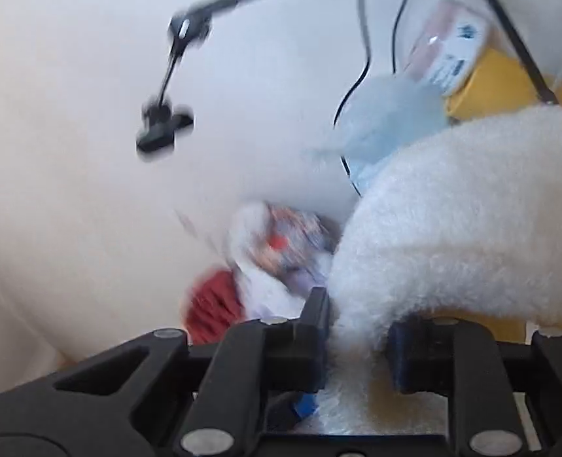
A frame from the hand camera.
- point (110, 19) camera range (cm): 63.5
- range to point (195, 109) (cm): 72.7
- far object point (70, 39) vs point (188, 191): point (188, 191)
